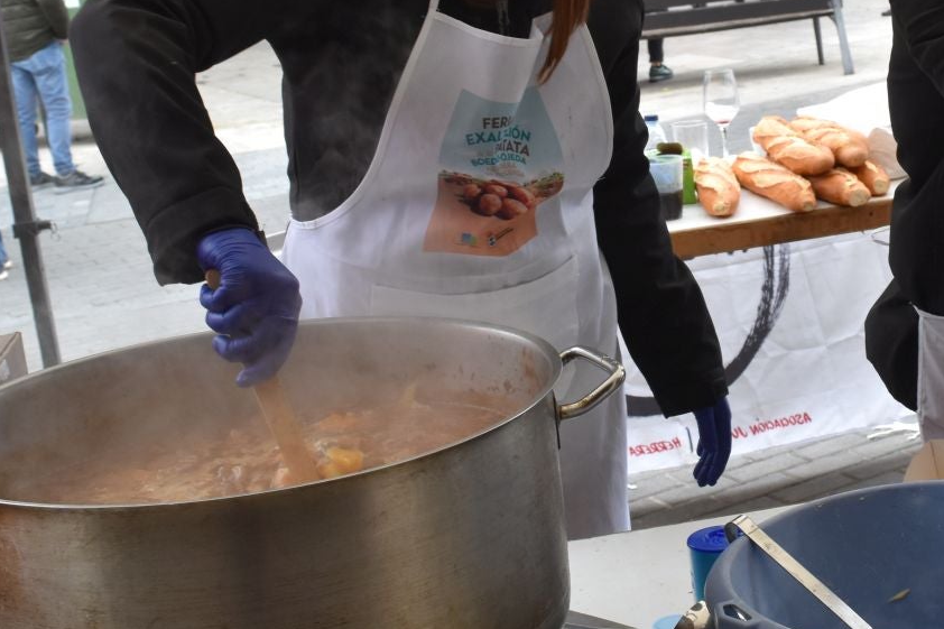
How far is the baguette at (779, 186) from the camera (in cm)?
411.7
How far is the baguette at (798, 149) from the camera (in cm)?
420.3
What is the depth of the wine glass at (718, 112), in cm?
457.8
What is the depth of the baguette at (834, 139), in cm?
425.0
